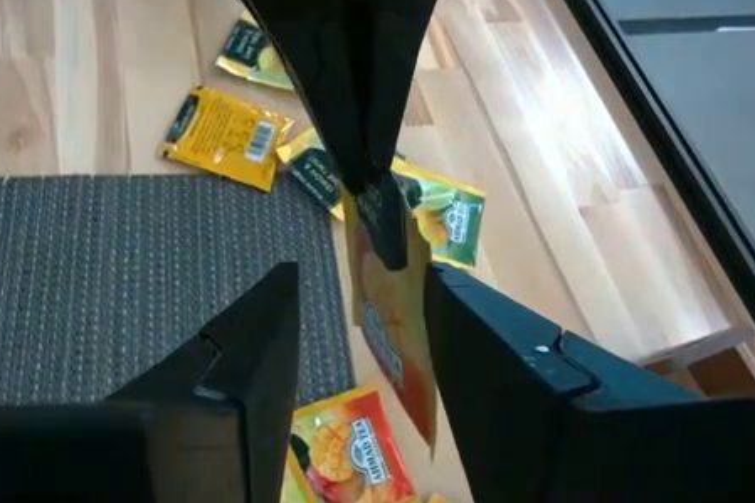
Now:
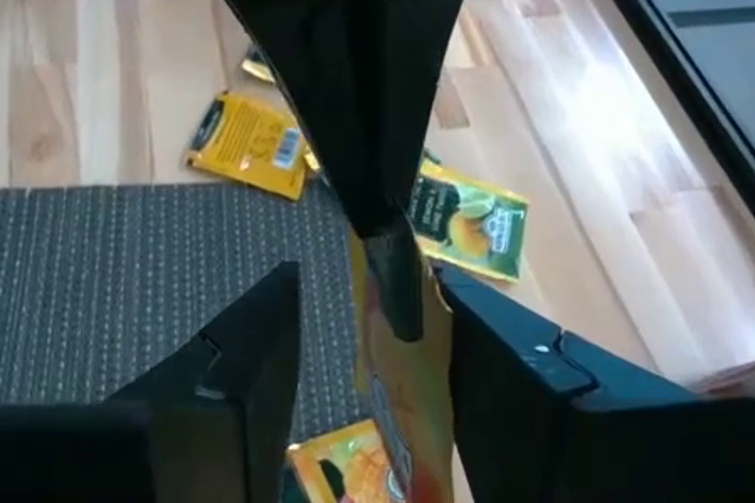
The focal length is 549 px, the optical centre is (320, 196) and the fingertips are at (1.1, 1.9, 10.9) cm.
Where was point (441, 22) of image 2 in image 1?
[417, 27]
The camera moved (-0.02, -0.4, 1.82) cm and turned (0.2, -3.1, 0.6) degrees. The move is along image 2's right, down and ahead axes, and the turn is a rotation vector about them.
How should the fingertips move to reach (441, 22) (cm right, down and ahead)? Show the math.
Match in image 1: (417, 27)
Lens distortion: small
Corrected for the turn = (417, 27) rotated by (-0.2, 3.1, -0.6) degrees = (446, 26)
Disparity in x = 446 - 441 = 5 px, too small to triangulate
Depth by eye ≈ 9.3 cm
Right of the camera = (x - centre x) × depth / focal length = (441 - 320) × 9.3 / 549 = 2.0 cm
Down from the camera = (y - centre y) × depth / focal length = (22 - 196) × 9.3 / 549 = -2.9 cm
From the fingertips = (right, down, depth) - fingertips = (2.0, -2.9, 9.3) - (1.1, 1.9, 10.9) = (0.9, -4.8, -1.6) cm
Is that point where the fingertips would close? no
